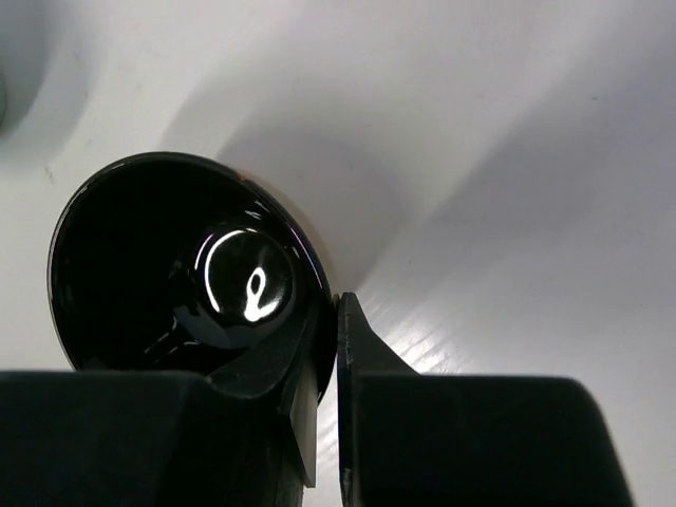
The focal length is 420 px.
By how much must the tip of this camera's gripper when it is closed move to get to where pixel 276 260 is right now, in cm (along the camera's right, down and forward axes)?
(-2.6, -1.5, 3.8)

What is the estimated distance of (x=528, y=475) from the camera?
29 millimetres

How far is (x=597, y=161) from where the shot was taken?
0.157 metres

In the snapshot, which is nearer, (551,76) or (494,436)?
(494,436)

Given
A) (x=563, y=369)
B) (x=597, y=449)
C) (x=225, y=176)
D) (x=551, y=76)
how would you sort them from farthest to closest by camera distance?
(x=563, y=369), (x=551, y=76), (x=225, y=176), (x=597, y=449)

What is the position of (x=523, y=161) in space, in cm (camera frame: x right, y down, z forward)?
(7.0, -3.6, 16.3)

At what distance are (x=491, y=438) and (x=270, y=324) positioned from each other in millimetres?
169

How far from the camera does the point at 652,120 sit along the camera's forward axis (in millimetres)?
151

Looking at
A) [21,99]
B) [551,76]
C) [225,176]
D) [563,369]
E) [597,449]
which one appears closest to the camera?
[597,449]

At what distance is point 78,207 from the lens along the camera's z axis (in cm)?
14.0

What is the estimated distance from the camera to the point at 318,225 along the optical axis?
0.188m

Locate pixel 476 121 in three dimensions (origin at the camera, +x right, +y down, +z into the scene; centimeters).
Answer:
(5.2, -5.2, 16.4)

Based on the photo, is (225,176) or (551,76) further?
(551,76)

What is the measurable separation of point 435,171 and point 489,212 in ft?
0.091

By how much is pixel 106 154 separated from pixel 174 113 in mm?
45

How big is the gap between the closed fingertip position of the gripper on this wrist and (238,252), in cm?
6.2

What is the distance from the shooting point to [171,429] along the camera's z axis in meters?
0.031

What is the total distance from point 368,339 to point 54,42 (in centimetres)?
21.8

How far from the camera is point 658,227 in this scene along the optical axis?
0.157 m

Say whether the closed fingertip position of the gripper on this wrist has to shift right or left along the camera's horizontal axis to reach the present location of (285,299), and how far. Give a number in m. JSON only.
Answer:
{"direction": "left", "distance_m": 0.022}

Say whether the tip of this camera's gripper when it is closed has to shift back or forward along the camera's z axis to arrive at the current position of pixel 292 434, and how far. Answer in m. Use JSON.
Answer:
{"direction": "back", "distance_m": 0.086}

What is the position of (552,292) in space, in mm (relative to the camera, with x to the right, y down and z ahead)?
(85, 17, 170)

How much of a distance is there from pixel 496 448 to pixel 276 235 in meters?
0.159

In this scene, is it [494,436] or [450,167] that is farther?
[450,167]

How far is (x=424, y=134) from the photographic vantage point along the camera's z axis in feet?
0.558

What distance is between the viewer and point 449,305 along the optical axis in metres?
0.181

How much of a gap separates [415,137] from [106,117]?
0.151 meters
